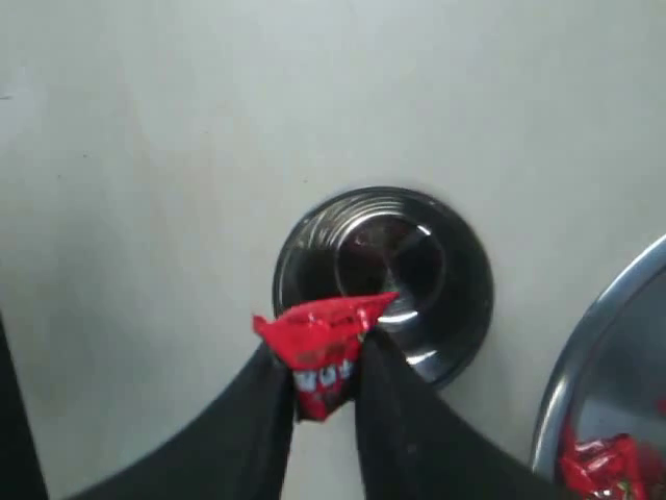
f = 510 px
(1) How far does the surface at (488, 273) sit from the small steel cup at pixel (416, 261)?
Solution: 1.2 inches
(2) Depth of the small steel cup at pixel (416, 261) from the viewer?
Solution: 8.7 inches
(3) Camera-to-surface at (52, 116) range?
Solution: 9.9 inches
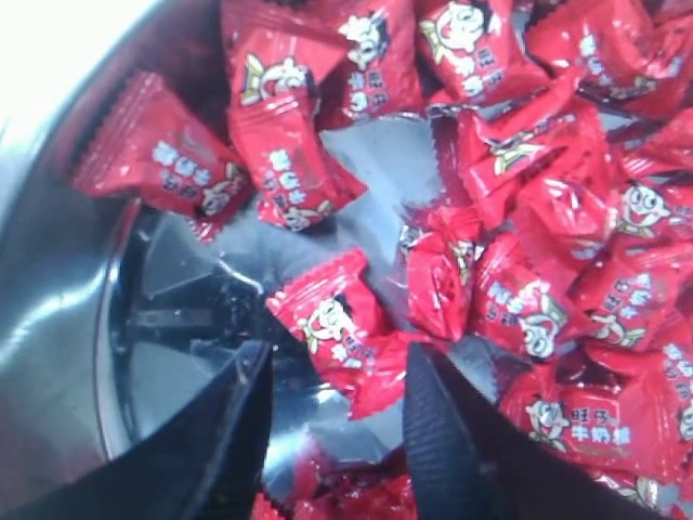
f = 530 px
(4) How far does the red candies at pixel (330, 326) sit from the surface at (299, 454)?
Solution: 1.6 inches
(5) Depth of the surface at (199, 499) from the viewer?
Solution: 2.4 inches
(6) Camera-to-red candies at pixel (330, 326) range?
Solution: 5.4 inches
